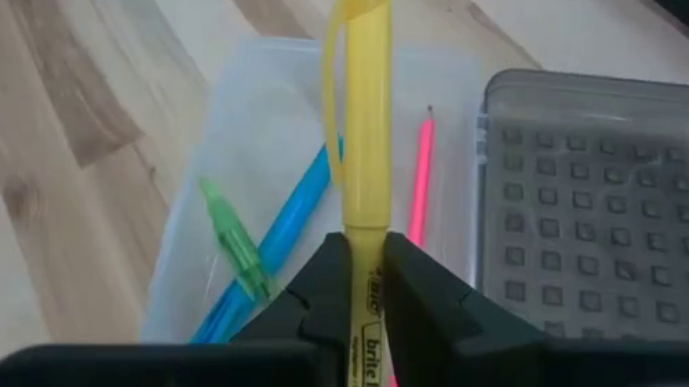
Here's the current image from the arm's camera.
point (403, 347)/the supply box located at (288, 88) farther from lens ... the supply box located at (288, 88)
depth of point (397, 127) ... 24.9 cm
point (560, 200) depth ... 23.5 cm
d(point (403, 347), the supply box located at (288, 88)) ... 21.1 cm
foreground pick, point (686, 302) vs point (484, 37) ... point (686, 302)
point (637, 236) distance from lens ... 22.8 cm
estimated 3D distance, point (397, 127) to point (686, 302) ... 15.8 cm
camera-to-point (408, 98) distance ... 25.4 cm
